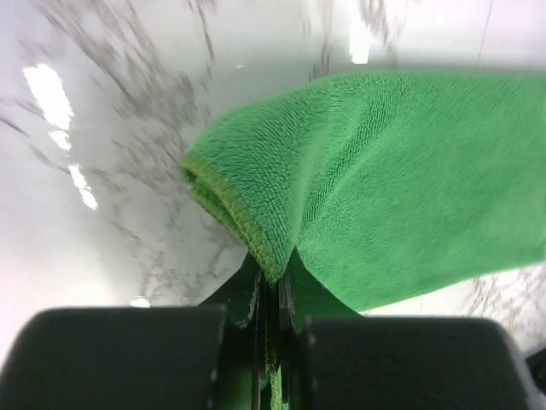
What's the distance from my viewpoint to the spot at pixel [434, 72] in metres? -> 0.170 metres
Would you say the spot at pixel [317, 96] sits under 0.06 metres away from the camera? Write 1 for yes and 0 for no. -> 0
Looking at this photo, what's the depth of the spot at pixel [202, 68] in metres? -> 0.129 metres
Which one is more in the foreground, the spot at pixel [492, 230] or the spot at pixel [33, 210]? -> The spot at pixel [33, 210]
How far apart are the spot at pixel [492, 230] and the spot at pixel [151, 84] in real space, point to point in metres? -> 0.245 metres
How far away from the viewer does the spot at pixel [378, 132] sit in metres? -> 0.164 metres
distance camera the spot at pixel [151, 84]
Report lengths in metres. -> 0.125 metres
